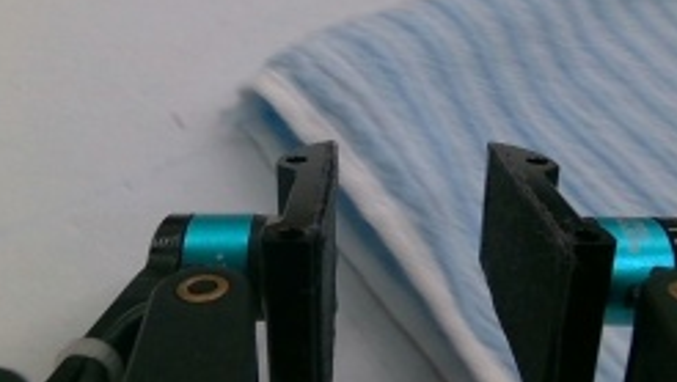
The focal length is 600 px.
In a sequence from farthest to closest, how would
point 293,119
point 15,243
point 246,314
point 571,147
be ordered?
point 571,147 > point 293,119 > point 15,243 > point 246,314

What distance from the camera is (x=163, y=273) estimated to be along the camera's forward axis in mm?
80

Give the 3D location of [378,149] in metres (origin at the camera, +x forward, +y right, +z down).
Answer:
(0.158, 0.011, -0.011)

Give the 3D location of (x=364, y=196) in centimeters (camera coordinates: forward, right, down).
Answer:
(14.5, 0.6, 0.1)

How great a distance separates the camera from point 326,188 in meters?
0.088

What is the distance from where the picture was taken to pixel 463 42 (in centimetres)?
18.8

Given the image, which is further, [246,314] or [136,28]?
[136,28]

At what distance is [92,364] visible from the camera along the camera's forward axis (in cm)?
6.6

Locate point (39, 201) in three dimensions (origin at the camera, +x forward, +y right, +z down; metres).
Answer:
(0.135, -0.067, 0.002)

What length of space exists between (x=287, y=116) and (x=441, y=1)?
0.074m

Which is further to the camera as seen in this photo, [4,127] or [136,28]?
[136,28]

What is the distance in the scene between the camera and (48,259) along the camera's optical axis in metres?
0.127

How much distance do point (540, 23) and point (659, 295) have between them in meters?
0.159

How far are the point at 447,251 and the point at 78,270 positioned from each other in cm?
8.4

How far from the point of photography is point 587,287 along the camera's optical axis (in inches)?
2.92

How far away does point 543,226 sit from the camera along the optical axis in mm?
80

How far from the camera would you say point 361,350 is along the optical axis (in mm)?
131

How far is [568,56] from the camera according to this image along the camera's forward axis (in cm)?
21.0

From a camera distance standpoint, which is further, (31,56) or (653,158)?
(653,158)

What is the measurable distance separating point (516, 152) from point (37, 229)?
3.98 inches

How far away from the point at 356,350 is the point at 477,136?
0.078m

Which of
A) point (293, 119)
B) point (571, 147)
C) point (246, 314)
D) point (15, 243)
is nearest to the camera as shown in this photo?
point (246, 314)

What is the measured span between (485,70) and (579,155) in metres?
0.040
